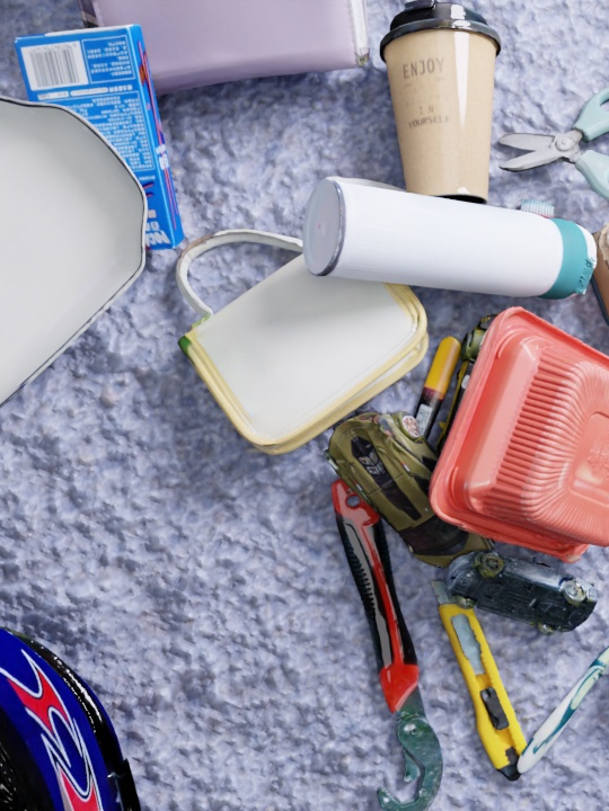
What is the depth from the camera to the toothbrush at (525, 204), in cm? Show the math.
Edge pixels: (333, 176), (555, 213)
Actual span parallel to the image plane: about 17.9 cm
Apparent span = sqrt((555 - 333)^2 + (213 - 176)^2) = 225 px
Focal length: about 1030 px
Depth = focal length * actual span / apparent span = 1030 * 17.9 / 225 = 81.9 cm
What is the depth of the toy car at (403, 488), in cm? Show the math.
Edge pixels: (355, 416), (449, 563)
Actual span parallel to the image plane: about 13.2 cm
Apparent span = sqrt((449 - 355)^2 + (563 - 416)^2) = 174 px
Depth = focal length * actual span / apparent span = 1030 * 13.2 / 174 = 78.1 cm
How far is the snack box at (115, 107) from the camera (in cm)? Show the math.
Edge pixels: (107, 27), (155, 250)
Actual span parallel to the image plane: about 16.5 cm
Apparent span = sqrt((155 - 107)^2 + (250 - 27)^2) = 228 px
Depth = focal length * actual span / apparent span = 1030 * 16.5 / 228 = 74.5 cm
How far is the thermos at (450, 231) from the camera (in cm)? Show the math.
Edge pixels: (304, 224), (596, 257)
Actual span parallel to the image plane: about 21.7 cm
Apparent span = sqrt((596 - 304)^2 + (257 - 224)^2) = 294 px
Depth = focal length * actual span / apparent span = 1030 * 21.7 / 294 = 76.0 cm
